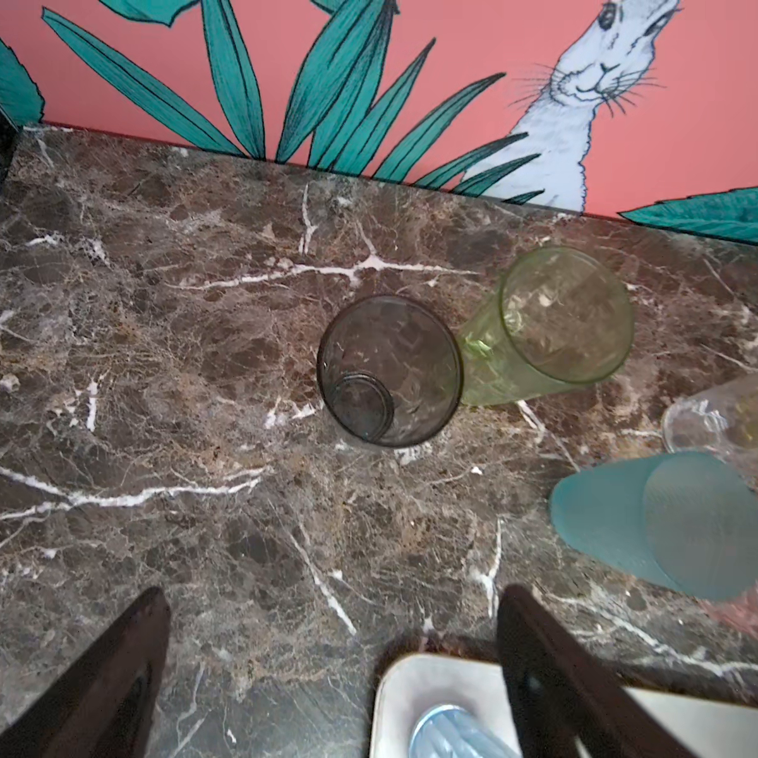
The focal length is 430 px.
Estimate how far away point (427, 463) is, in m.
0.36
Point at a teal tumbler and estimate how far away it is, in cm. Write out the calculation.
Position in the image: (664, 514)
Edges: (641, 578), (681, 453)
Size in the image = √((681 − 641)² + (578 − 453)²) = 131 px
Physical size ≈ 7.7 cm
Depth = focal length × physical size ÷ size in the image = 430 × 7.7 ÷ 131 = 25.3 cm
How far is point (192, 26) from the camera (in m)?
0.32
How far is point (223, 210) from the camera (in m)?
0.41
